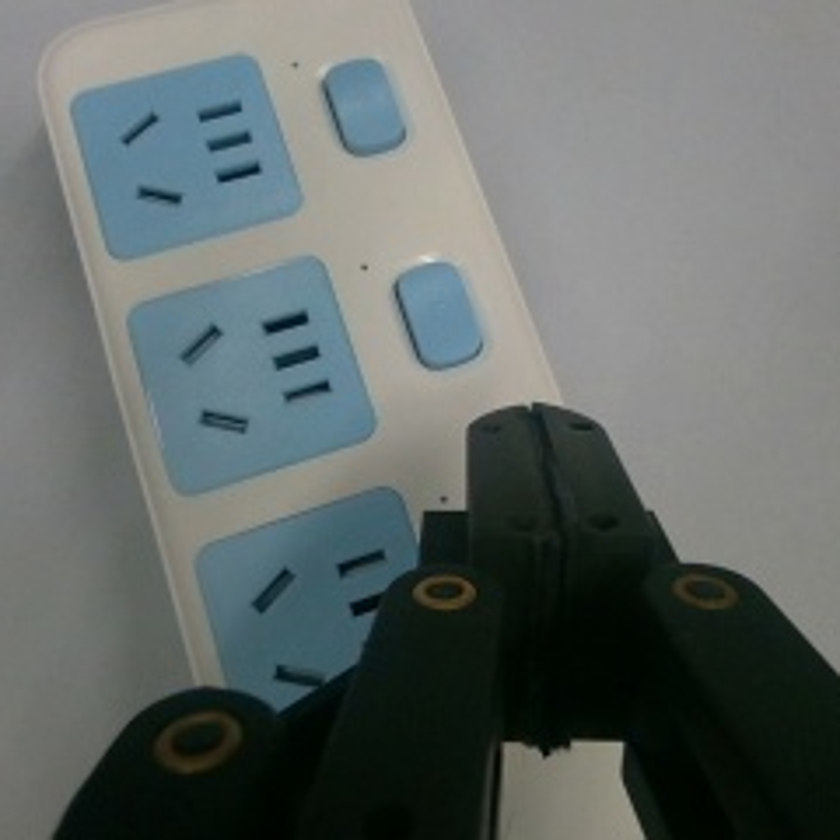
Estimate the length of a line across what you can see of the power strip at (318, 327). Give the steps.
True size ≈ 7.0 cm
Edge pixels: (117, 383), (512, 275)
Size in pixels = √((512 - 117)² + (383 - 275)²) = 409 px
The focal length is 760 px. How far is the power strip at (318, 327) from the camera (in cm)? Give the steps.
Depth = focal length · true size / size in pixels = 760 · 7.0 / 409 = 13.0 cm
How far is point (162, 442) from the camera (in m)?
0.12
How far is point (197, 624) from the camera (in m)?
0.12
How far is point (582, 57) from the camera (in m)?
0.18
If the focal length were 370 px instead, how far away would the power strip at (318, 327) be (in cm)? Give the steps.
Depth = focal length · true size / size in pixels = 370 · 7.0 / 409 = 6.3 cm
